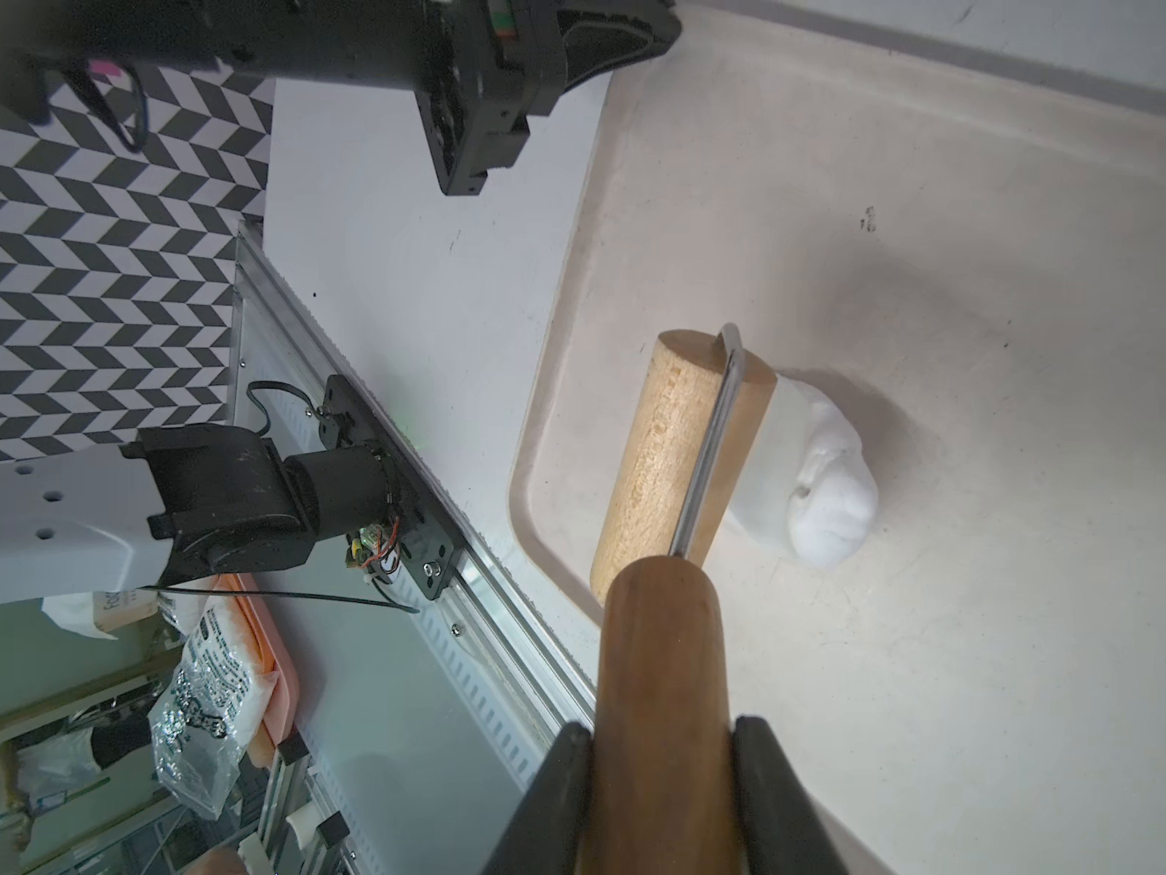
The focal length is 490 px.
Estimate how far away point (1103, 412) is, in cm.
15.5
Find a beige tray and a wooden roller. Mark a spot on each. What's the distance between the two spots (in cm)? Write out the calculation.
Beige tray: pixel (1012, 259), depth ≈ 16.1 cm
Wooden roller: pixel (662, 818), depth ≈ 7.1 cm
Difference across the image ≈ 16.4 cm
Depth difference = 16.1 - 7.1 = 9.0 cm
Total distance = √(difference across the image² + depth difference²) = √(16.4² + 9.0²) = 18.7 cm
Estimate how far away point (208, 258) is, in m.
0.52
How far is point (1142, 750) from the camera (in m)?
0.17
